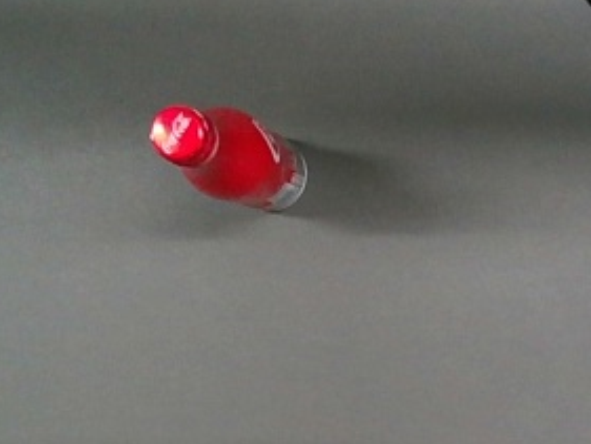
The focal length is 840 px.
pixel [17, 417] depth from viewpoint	65.4 cm
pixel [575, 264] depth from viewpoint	58.2 cm
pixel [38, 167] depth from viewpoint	65.5 cm
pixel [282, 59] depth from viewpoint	62.4 cm
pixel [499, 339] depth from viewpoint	59.2 cm
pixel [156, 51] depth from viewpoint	64.1 cm
